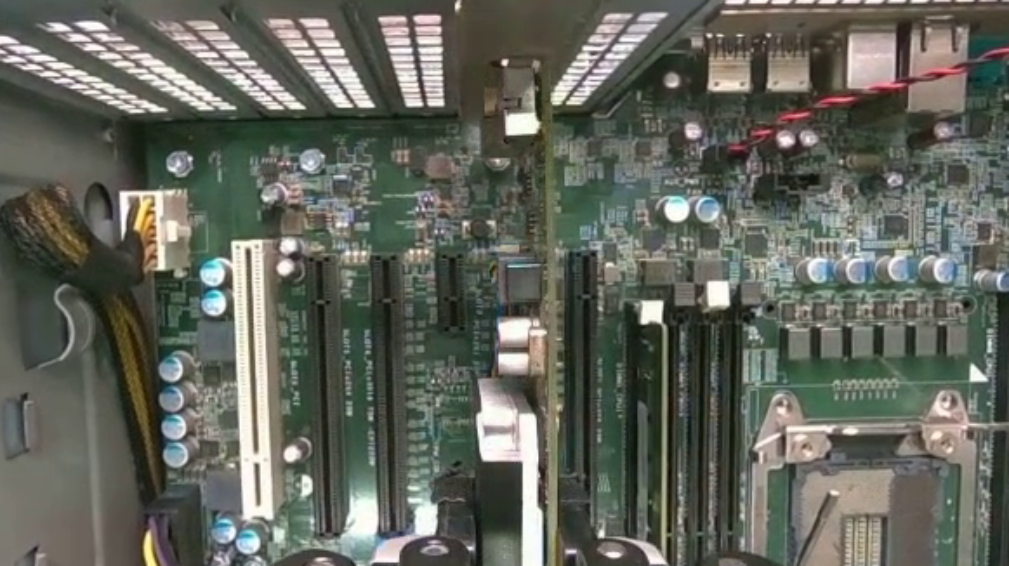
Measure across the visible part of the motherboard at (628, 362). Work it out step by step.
Physical size ≈ 27.2 cm
Edge pixels: (162, 370), (996, 357)
Size in pixels = sqrt((996 - 162)^2 + (370 - 357)^2) = 834 px
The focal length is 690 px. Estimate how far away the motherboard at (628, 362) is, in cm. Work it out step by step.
Depth = focal length * physical size / size in pixels = 690 * 27.2 / 834 = 22.5 cm
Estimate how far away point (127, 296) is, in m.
0.20
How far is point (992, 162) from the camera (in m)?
0.22
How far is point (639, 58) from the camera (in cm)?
15.5
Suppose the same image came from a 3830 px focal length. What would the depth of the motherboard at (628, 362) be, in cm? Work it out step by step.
Depth = focal length * physical size / size in pixels = 3830 * 27.2 / 834 = 124.9 cm
